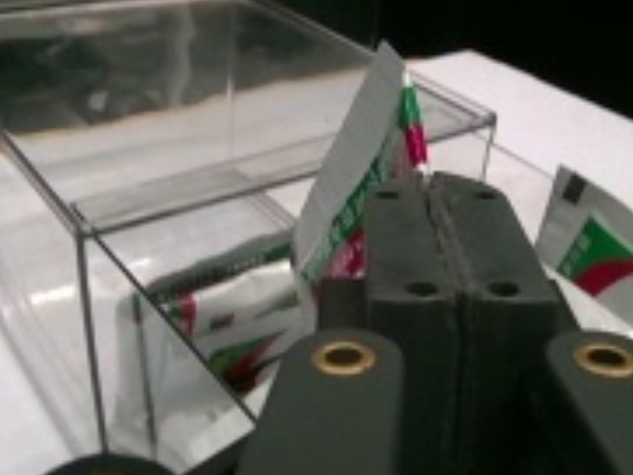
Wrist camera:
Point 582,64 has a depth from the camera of 52 in.
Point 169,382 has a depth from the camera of 7 in.
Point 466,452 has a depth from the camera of 3 in.
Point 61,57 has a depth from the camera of 13 in.
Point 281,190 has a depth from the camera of 9 in.
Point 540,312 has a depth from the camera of 3 in.
